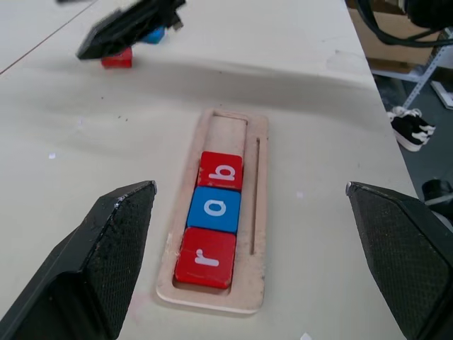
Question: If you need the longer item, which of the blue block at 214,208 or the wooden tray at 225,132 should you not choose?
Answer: The blue block

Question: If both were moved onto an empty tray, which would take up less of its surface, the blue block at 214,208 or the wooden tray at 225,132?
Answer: The blue block

